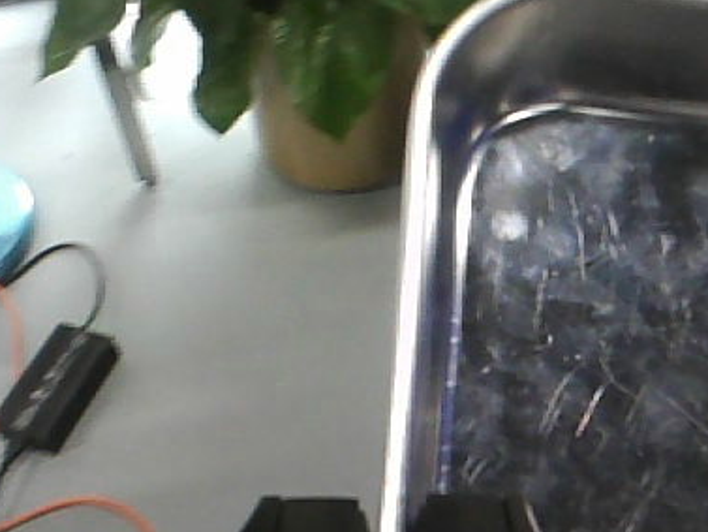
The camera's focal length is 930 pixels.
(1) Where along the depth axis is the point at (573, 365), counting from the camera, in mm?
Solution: 192mm.
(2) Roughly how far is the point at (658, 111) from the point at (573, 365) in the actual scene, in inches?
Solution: 2.4in.
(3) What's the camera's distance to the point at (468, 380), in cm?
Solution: 18.7cm.
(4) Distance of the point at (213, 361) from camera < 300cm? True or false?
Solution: True.
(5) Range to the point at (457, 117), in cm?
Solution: 20.2cm.
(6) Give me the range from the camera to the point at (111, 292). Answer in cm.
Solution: 133.3cm.
